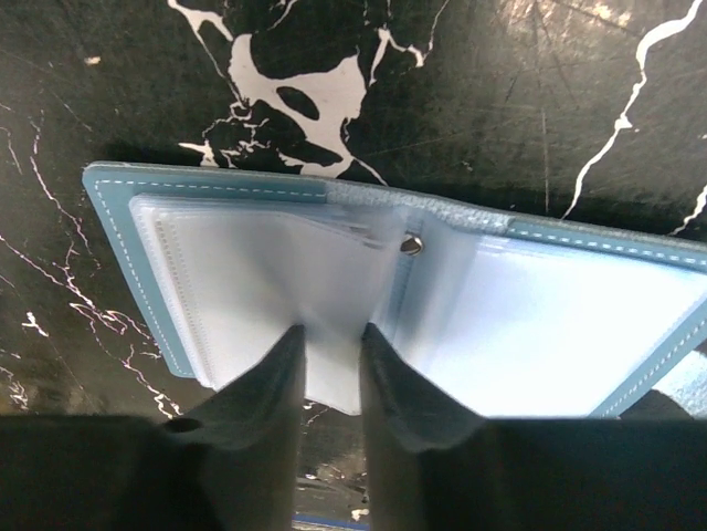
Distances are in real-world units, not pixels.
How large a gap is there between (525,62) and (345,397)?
125 mm

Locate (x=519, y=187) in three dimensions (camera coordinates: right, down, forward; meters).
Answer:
(0.038, -0.018, 0.110)

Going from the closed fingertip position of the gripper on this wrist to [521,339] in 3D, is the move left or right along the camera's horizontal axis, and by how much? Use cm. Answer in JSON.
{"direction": "right", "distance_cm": 5.6}

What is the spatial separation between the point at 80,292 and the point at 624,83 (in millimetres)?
165

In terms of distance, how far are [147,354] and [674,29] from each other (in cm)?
18.7

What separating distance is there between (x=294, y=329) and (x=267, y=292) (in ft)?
0.043

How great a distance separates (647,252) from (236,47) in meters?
0.101

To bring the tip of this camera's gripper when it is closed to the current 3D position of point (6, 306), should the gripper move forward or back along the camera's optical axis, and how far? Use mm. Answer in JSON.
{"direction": "forward", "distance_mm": 22}

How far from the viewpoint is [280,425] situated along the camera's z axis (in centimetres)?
9.1

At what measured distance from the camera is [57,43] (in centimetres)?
9.4

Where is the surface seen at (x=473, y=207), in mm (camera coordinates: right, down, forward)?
(27, -13, 111)

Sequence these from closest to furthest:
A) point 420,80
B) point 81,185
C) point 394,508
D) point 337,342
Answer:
point 394,508 < point 420,80 < point 81,185 < point 337,342

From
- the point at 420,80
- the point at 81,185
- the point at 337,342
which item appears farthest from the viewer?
the point at 337,342

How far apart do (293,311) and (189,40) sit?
0.076m

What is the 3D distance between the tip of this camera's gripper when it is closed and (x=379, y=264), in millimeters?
37

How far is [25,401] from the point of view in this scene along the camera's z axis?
0.778ft

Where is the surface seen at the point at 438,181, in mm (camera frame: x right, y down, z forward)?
(19, -19, 111)

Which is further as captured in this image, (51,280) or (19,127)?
(51,280)

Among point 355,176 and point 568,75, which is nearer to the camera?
point 568,75

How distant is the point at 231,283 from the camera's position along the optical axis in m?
0.134

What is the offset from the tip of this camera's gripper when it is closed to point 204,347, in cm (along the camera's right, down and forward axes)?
(-4.4, 0.7, 1.3)

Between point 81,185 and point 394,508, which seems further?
point 81,185

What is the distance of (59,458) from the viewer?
3.1 centimetres

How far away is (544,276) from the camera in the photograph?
120 mm

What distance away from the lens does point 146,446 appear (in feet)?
0.123

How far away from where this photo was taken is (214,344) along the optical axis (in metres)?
0.159

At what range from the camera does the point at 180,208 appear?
0.116m
